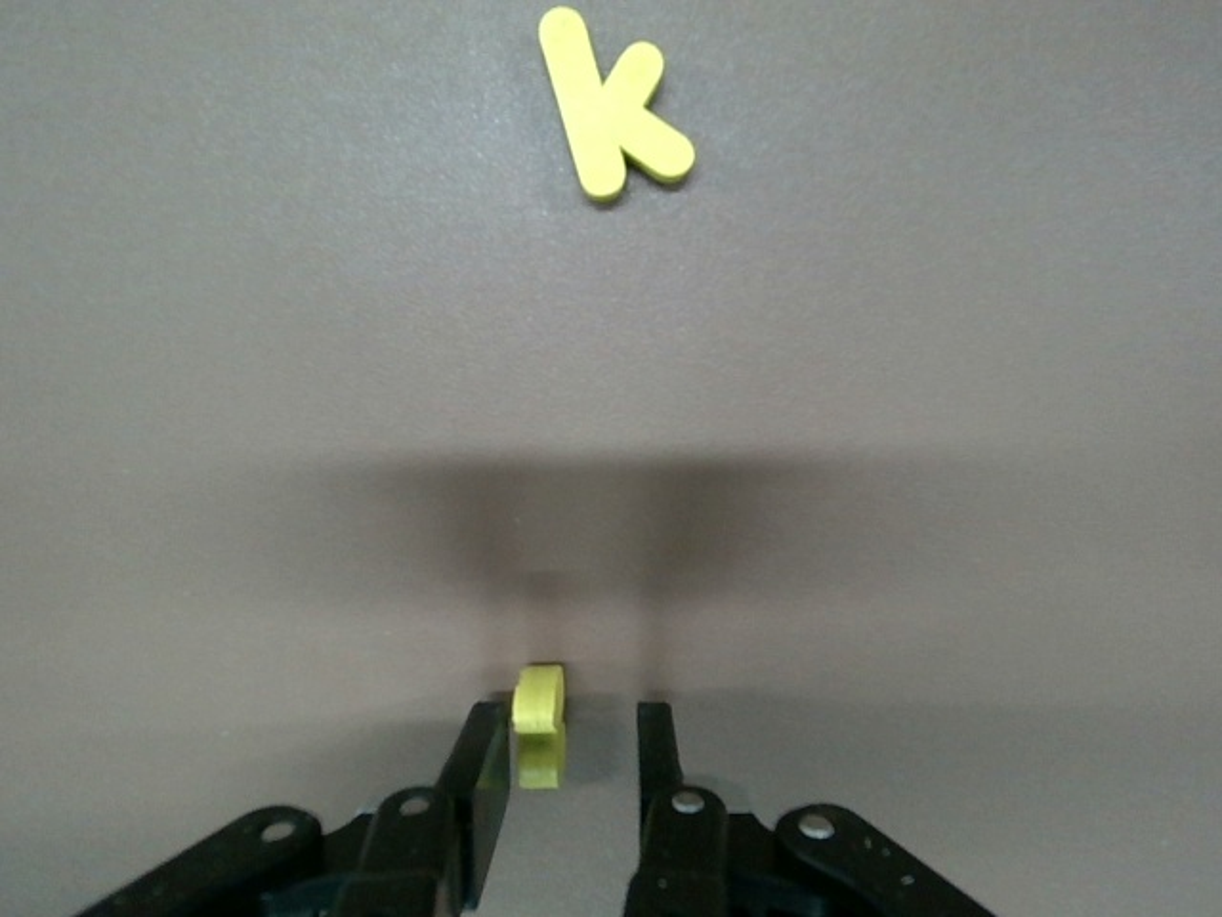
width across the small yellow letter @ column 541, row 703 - 0.011 m.
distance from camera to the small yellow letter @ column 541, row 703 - 0.152 m.
